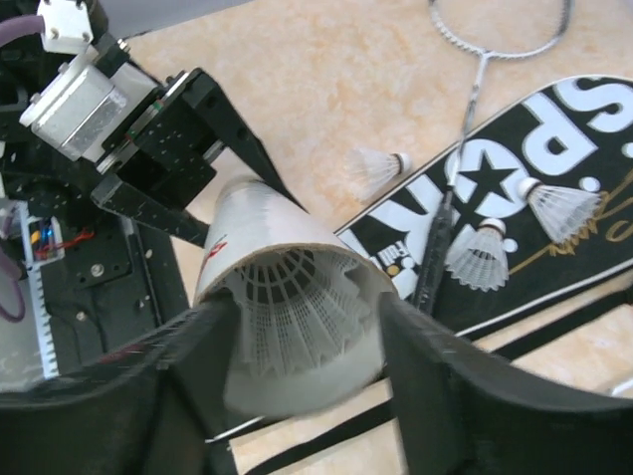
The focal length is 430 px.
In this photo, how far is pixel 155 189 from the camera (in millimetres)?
289

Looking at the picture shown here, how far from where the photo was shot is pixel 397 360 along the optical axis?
4.69 inches

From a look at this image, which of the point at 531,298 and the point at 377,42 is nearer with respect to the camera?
the point at 531,298

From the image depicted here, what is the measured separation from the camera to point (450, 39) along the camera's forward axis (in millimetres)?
599

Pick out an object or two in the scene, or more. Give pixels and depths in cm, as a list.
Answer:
- shuttlecock (295, 301): 19.0 cm

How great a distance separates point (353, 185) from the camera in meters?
0.531

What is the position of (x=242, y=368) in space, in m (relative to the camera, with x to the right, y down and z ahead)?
(-0.027, 0.049, 0.159)

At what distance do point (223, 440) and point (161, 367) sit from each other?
0.402 meters

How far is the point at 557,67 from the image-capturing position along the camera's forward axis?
583mm

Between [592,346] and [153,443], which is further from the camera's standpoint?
[592,346]

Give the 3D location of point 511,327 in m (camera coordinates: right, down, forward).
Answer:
(0.213, 0.098, 0.471)

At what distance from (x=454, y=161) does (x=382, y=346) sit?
42.7cm

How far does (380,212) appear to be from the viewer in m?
0.505

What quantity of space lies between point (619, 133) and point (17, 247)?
2.440ft

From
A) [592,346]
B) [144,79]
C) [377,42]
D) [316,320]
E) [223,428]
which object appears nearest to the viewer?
[316,320]

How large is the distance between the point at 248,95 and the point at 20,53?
0.337 metres

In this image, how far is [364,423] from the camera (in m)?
0.442

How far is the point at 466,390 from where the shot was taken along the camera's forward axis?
0.070 metres
